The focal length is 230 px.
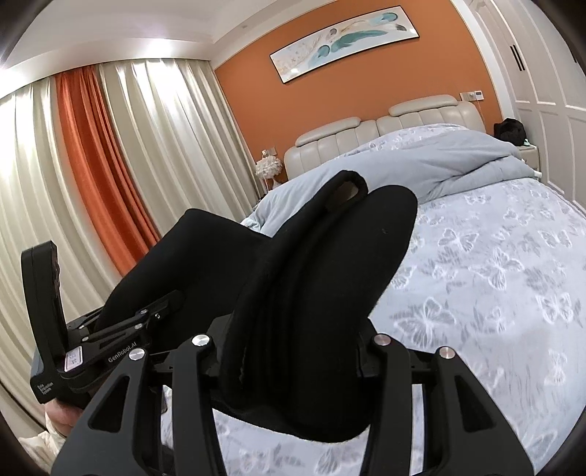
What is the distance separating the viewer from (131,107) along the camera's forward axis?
127.3cm

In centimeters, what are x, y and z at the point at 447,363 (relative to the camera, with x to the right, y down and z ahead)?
(5.6, 4.4, 5.7)

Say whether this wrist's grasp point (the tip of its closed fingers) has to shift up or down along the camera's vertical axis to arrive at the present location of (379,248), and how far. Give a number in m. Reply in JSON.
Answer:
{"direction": "up", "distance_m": 0.032}

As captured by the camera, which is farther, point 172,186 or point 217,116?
point 217,116

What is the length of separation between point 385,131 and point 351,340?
1.872m

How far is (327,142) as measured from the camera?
1.814 m

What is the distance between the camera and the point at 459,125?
113.7cm

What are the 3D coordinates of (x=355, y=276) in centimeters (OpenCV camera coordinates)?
(2.7, 1.6, 9.1)

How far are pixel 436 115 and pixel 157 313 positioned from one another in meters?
1.972

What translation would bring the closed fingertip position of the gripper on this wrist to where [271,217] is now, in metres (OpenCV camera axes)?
(-0.108, -0.148, 1.060)

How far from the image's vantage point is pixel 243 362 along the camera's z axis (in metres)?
0.074

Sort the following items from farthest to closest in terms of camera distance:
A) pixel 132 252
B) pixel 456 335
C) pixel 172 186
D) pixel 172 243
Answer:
1. pixel 172 186
2. pixel 132 252
3. pixel 456 335
4. pixel 172 243

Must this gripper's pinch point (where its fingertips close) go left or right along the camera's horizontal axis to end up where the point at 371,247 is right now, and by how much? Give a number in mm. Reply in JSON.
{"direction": "right", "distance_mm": 35}

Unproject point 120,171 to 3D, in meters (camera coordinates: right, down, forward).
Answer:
(-1.187, -0.462, 1.186)

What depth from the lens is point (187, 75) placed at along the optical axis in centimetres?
179.5

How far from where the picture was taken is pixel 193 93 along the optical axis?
185.2cm

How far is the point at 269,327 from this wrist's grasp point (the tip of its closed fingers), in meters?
0.046

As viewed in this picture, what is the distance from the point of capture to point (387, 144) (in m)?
1.364

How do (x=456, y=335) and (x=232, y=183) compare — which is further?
(x=232, y=183)

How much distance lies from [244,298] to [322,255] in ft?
0.128

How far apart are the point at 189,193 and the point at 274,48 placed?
1.744 m

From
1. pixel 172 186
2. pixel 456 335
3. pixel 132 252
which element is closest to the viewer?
pixel 456 335

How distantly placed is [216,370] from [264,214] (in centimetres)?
118.1

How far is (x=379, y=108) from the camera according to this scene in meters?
1.645

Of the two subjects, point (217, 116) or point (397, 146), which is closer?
point (397, 146)

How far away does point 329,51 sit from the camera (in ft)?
5.078

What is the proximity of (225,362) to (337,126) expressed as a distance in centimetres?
203.9
